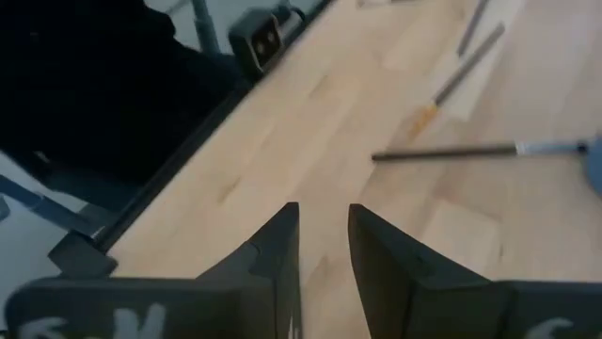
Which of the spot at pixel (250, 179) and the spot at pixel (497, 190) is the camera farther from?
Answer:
spot at pixel (250, 179)
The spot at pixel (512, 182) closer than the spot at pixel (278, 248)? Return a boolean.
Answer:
False
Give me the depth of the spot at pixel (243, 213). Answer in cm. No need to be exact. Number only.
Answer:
24
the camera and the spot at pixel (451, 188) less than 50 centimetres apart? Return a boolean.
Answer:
True
